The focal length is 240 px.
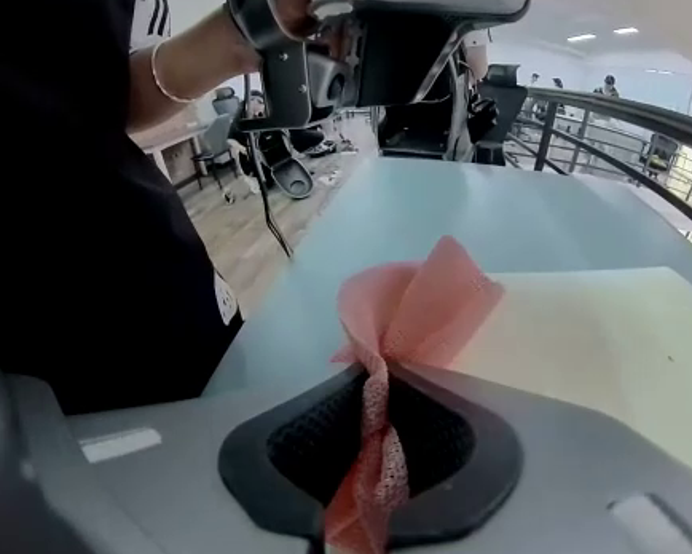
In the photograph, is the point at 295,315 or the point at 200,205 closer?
the point at 295,315

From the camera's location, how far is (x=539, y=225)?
31.0cm

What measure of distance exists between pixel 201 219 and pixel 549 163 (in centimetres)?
281.0

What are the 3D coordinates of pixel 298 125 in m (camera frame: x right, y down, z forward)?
(-0.031, -0.091, 0.130)

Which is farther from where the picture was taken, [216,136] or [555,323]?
[216,136]

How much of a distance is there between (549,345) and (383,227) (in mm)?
250

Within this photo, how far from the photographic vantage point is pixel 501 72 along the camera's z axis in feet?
3.60

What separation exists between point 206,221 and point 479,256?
7.891 feet

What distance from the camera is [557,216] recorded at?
32.5 cm

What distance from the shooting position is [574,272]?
0.23 metres

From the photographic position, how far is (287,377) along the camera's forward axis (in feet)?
0.61

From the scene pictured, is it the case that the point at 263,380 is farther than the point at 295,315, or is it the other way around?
the point at 295,315

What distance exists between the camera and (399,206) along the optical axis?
1.253ft

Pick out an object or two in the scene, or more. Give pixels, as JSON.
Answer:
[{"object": "cloth", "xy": [415, 300]}, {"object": "board", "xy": [616, 352]}]

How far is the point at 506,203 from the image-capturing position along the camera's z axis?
0.37 metres

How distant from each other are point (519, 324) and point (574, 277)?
12.7 cm

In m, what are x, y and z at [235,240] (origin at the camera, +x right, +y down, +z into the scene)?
(-0.877, -0.271, 1.828)

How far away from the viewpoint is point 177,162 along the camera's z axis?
2697mm
